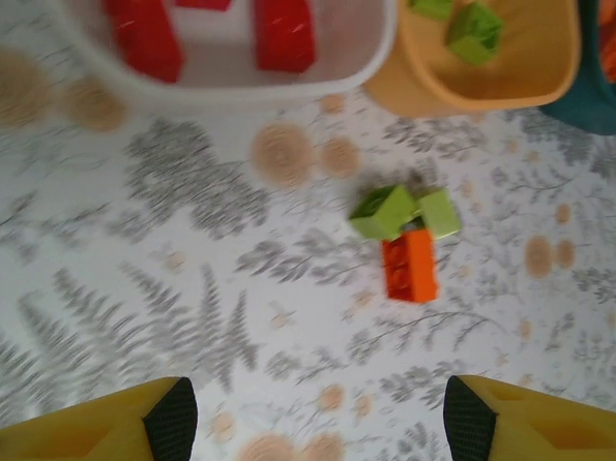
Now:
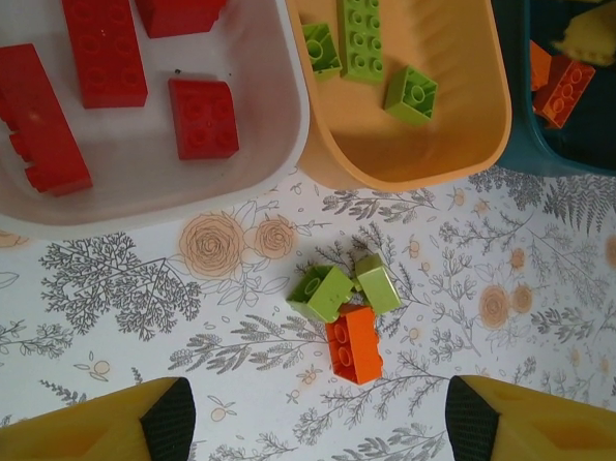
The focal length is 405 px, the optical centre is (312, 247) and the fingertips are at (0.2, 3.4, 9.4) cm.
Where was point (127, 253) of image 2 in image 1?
[204, 153]
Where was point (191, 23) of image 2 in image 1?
out of view
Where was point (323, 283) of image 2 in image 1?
[388, 199]
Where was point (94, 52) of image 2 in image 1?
out of view
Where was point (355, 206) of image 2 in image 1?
[415, 138]
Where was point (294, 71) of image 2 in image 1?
out of view
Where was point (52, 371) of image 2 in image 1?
[131, 255]
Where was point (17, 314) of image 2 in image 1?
[103, 197]
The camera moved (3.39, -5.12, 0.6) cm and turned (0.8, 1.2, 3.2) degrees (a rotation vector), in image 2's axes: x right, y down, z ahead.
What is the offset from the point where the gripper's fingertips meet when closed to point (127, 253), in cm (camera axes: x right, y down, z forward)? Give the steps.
In image 1: (204, 153)
Lens distortion: small
Corrected for the turn = (204, 153) rotated by (-0.8, -1.2, -3.2) degrees = (190, 165)
Disparity in y = 165 - 253 = -88 px
Pixels from centre = 165 - 247 = -82 px
Depth = (focal length * move down - pixels from centre * move ahead) / disparity = (405 * (-5.12) - (-82) * 0.6) / (-88) = (-2073.6 - (-49.2)) / (-88) = -2024.4 / (-88) = 23.0 cm
Right of the camera = (x - centre x) * depth / focal length = (127 - 312) * 23.0 / 405 = -10.5 cm
Down from the camera = (y - centre y) * depth / focal length = (253 - 247) * 23.0 / 405 = 0.3 cm
Offset = (right, down, depth) - fingertips = (-10.5, 0.3, 23.0) - (0.2, 3.4, 9.4) = (-10.7, -3.1, 13.6) cm
Between the fingers? no
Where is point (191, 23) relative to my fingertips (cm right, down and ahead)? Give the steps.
In image 1: out of view, so can't triangulate
Depth by eye ≈ 23.3 cm
Right of the camera ≈ -7.1 cm
Down from the camera ≈ -13.1 cm
Offset = (right, down, depth) - fingertips = (-7.1, -13.1, 23.3) - (0.2, 3.4, 9.4) = (-7.3, -16.5, 13.9) cm
Between the fingers? no
